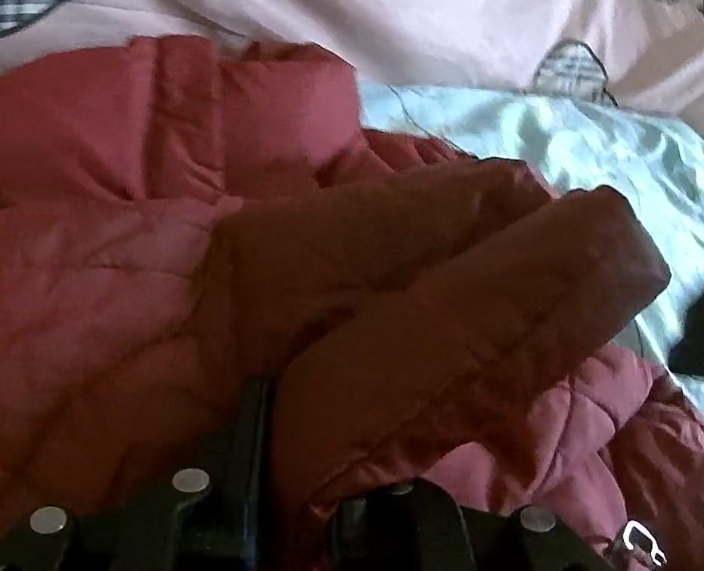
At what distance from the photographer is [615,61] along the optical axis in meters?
0.502

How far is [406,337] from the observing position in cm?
8.2

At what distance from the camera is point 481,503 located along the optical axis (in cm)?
14.6

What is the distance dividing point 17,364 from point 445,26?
417 millimetres

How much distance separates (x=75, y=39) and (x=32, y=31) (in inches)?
1.29

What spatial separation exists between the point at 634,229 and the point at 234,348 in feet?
0.309

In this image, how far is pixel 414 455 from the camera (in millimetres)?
74

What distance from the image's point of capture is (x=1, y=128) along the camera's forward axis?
7.18 inches

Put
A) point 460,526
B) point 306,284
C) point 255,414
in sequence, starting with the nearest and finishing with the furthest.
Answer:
point 460,526, point 255,414, point 306,284

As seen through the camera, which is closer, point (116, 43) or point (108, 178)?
point (108, 178)

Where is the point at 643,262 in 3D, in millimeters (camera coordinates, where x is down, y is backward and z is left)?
(-4, -70, -51)

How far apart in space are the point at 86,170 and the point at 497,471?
0.767 feet

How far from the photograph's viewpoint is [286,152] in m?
0.256

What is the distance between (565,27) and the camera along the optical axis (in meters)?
0.453

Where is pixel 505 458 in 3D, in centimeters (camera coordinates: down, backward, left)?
(6.5, -16.2, -5.9)

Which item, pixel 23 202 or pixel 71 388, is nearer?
pixel 71 388

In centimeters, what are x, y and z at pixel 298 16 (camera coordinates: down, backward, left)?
(-20.7, -31.6, 3.6)

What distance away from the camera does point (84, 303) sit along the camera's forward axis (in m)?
0.107

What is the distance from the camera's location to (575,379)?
19.3 cm

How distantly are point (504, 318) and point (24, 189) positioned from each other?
0.755 ft

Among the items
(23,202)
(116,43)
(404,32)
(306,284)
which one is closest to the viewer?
(306,284)

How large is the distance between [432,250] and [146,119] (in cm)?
19.3

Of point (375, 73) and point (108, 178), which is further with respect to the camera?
point (375, 73)
